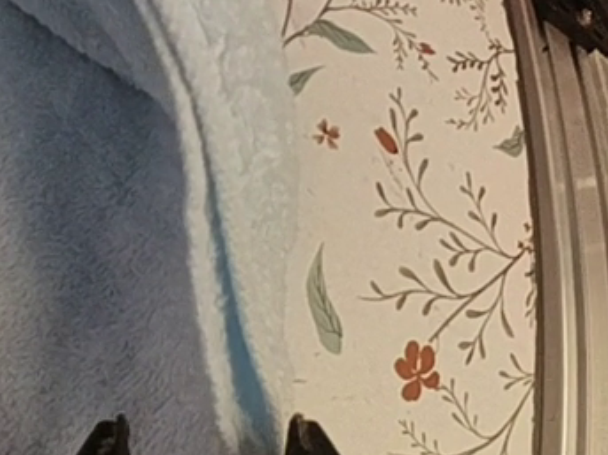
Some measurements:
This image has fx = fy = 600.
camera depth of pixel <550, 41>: 12 inches
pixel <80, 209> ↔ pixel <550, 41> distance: 11 inches
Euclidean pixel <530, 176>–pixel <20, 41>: 8 inches
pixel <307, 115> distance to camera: 8 inches
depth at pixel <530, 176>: 10 inches
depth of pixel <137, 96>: 6 inches
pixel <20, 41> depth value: 6 inches
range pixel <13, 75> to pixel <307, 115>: 4 inches
